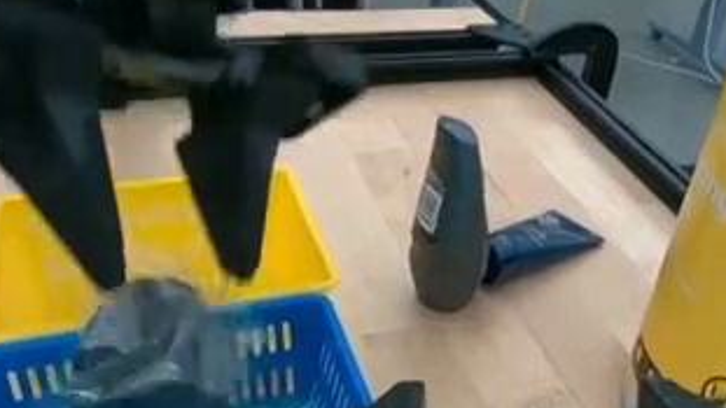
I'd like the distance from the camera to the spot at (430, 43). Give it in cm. About 73.2 cm
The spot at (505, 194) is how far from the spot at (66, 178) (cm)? About 36.3 cm
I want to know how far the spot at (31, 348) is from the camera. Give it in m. About 0.316 m
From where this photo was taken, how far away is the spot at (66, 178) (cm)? About 23.3 cm
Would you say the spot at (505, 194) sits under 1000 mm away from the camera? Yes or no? Yes
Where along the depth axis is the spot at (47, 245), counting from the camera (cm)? About 41.5 cm
